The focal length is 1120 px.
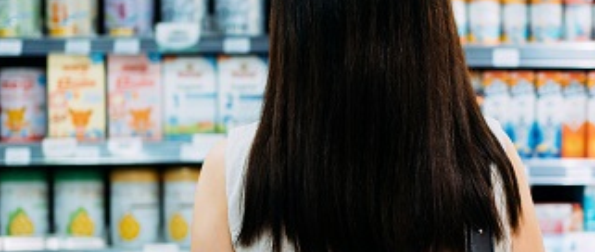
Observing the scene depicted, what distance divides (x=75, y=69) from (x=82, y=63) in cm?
3

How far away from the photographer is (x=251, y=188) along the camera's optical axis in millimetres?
1495

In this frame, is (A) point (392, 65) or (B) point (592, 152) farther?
(B) point (592, 152)

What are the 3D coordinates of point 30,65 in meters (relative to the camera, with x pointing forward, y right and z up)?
(4.02, -0.93, 0.21)

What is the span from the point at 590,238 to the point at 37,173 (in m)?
1.74

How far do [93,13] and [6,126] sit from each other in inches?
17.7

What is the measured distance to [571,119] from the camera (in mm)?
3488

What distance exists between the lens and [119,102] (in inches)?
140

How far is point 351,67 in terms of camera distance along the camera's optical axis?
1.44m

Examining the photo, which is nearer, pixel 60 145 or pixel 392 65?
pixel 392 65

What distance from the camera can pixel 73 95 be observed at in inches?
139

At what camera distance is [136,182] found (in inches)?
139

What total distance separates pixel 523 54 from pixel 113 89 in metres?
1.28

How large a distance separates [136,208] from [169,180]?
5.3 inches

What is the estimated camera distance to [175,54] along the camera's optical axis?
3556mm

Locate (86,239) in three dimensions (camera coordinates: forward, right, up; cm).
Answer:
(352, -65, -35)

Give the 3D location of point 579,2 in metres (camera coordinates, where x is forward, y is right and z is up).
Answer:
(3.50, 0.89, 0.39)

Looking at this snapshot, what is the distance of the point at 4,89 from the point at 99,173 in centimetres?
39

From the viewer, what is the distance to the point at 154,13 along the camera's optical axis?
3785 millimetres

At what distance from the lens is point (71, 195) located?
11.7 feet
